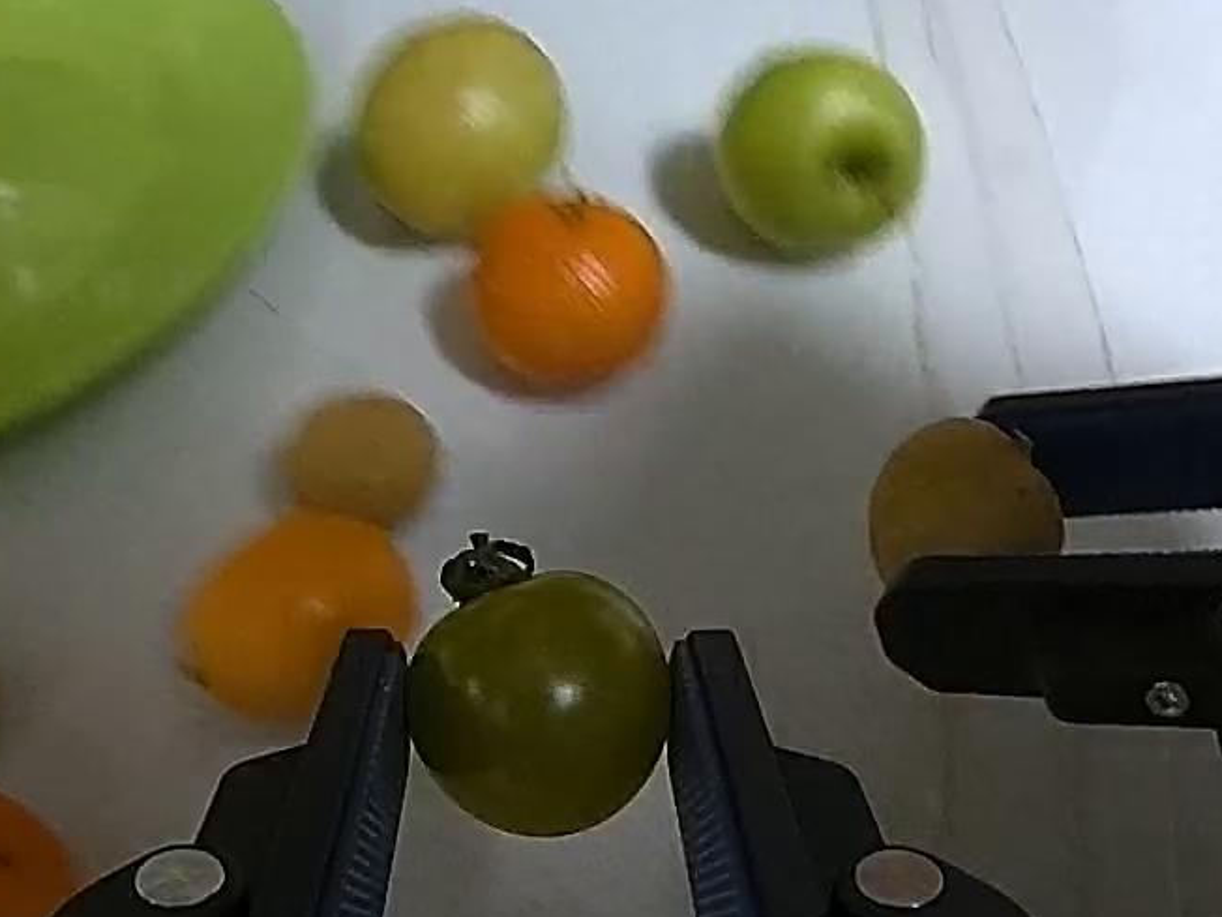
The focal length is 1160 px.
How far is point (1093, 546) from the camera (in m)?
0.217
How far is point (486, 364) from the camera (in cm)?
24.5
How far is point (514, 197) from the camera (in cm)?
25.4
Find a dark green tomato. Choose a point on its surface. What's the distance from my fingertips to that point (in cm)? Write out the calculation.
Where the fingertips would meet: at (535, 670), depth ≈ 13.1 cm
Dark green tomato: at (538, 704), depth ≈ 11.2 cm
Ahead = object depth - fingertip depth = 11.2 - 13.1 = -1.9 cm
Right of the fingertips ≈ 0.0 cm
Down from the fingertips ≈ -0.1 cm
Total distance = √(ahead² + right² + down²) = √((-1.9)² + 0.0² + (-0.1)²) = 1.9 cm
